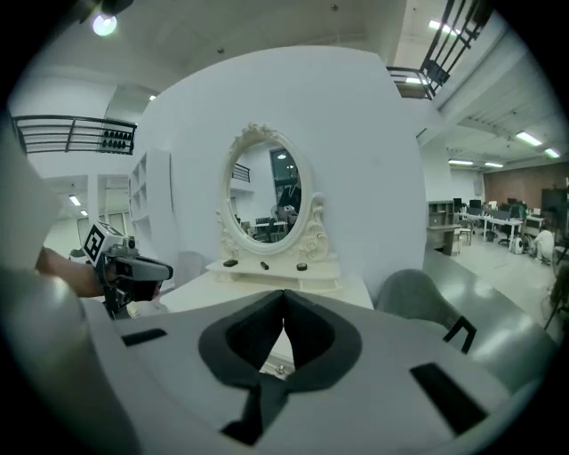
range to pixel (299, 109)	0.549 meters
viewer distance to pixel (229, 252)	0.789 meters
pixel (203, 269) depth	0.868 meters
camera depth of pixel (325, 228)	0.610 meters
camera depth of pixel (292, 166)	0.635 meters
